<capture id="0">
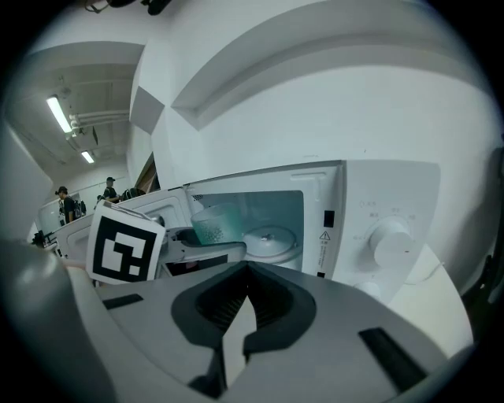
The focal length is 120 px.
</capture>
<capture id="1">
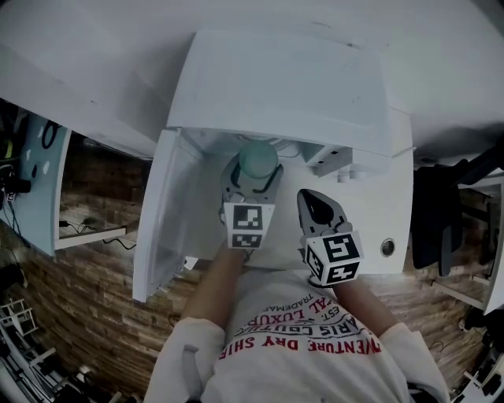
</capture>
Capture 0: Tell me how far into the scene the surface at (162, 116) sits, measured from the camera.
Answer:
~49.6 cm
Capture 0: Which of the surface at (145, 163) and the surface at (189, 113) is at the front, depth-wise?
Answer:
The surface at (189, 113)
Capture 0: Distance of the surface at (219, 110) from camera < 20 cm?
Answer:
No
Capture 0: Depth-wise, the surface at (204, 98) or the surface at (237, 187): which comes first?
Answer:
The surface at (237, 187)
